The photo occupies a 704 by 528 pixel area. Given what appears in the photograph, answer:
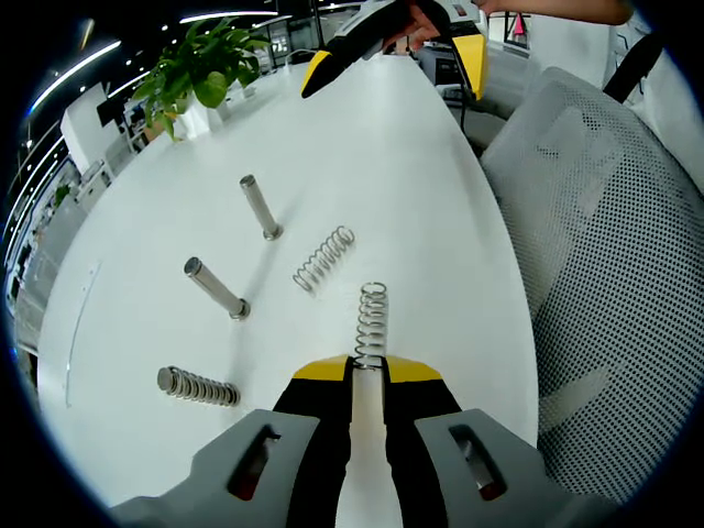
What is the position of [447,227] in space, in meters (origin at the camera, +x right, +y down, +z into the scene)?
(0.070, -0.025, 0.179)

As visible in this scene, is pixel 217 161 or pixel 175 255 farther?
pixel 217 161

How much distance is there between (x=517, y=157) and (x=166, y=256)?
0.383m

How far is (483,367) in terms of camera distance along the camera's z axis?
0.374ft

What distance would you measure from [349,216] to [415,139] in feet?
0.540

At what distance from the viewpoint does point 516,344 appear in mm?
118

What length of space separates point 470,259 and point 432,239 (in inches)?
1.28

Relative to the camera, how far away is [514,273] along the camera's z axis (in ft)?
0.487

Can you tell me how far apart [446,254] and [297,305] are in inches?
4.36

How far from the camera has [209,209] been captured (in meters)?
0.222

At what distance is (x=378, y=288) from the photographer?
0.497 feet

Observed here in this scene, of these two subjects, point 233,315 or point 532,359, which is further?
point 233,315

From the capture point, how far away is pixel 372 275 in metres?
0.158

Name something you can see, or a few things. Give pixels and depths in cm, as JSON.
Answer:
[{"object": "spring", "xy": [372, 318], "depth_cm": 13.9}]

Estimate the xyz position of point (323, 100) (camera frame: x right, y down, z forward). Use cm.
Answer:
(-8.0, -34.2, 41.8)

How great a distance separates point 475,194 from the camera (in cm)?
20.1

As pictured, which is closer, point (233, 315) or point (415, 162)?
point (233, 315)

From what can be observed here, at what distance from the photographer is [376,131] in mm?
290
